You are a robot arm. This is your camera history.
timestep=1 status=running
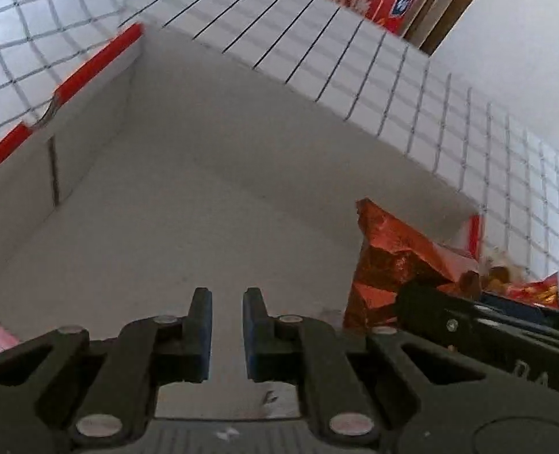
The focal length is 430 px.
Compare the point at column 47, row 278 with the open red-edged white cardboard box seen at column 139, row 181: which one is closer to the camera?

point at column 47, row 278

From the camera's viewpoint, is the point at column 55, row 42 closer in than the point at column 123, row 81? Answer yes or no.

no

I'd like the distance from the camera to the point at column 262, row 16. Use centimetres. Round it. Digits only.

49

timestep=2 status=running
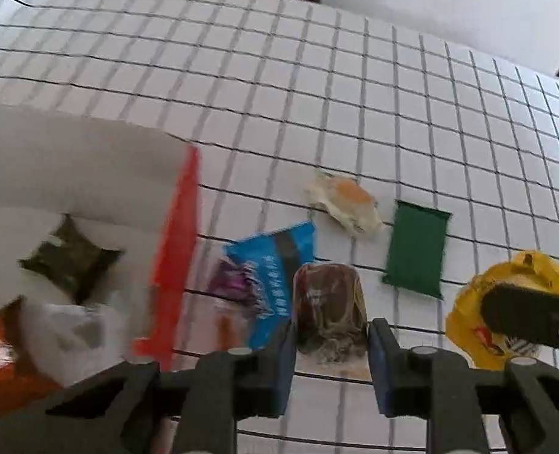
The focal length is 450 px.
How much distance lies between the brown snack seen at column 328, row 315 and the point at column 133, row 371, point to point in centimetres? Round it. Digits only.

7

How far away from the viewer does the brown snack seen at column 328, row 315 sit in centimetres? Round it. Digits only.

15

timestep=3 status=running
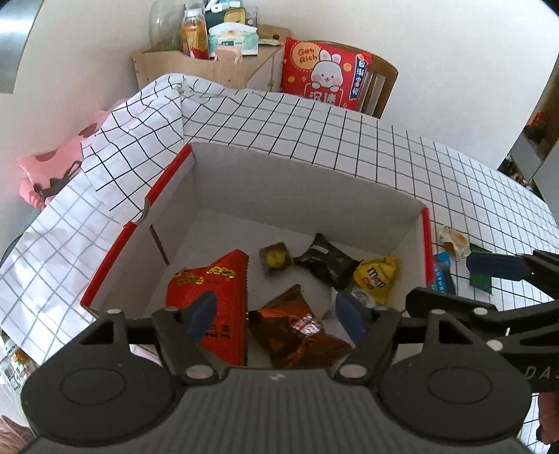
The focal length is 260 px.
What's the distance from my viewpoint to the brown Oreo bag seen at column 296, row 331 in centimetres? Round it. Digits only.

21

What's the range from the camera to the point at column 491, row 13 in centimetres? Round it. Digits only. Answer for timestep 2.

110

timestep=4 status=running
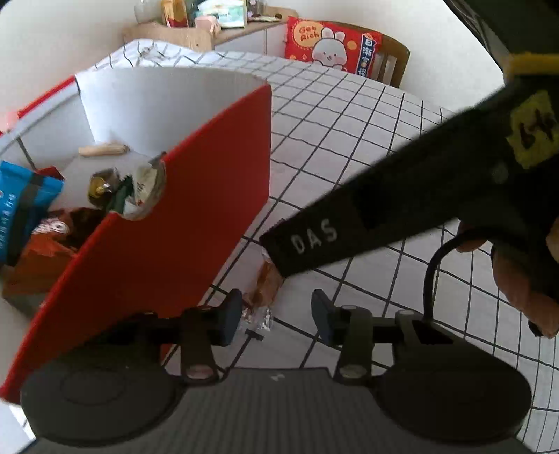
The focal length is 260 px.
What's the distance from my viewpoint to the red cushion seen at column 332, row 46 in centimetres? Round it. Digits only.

75

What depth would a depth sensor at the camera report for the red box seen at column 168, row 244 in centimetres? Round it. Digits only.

11

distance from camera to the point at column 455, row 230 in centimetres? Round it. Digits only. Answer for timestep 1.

30

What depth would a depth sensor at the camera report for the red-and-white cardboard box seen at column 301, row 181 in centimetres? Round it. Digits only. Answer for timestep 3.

28

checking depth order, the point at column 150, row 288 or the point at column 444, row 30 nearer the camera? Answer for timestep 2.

point at column 150, row 288

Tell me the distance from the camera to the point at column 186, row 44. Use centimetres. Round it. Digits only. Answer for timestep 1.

27

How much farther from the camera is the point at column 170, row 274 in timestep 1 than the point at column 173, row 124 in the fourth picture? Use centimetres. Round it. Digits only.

9

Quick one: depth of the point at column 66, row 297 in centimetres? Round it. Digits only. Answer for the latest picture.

6

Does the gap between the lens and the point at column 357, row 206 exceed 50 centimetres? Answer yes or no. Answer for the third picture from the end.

no

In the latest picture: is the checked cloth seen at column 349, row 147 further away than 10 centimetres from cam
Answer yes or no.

yes

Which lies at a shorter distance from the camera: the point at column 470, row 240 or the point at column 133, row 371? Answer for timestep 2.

point at column 133, row 371

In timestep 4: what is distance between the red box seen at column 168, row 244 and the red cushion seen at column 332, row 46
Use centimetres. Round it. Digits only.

96

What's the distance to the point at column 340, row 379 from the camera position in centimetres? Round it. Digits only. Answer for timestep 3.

6

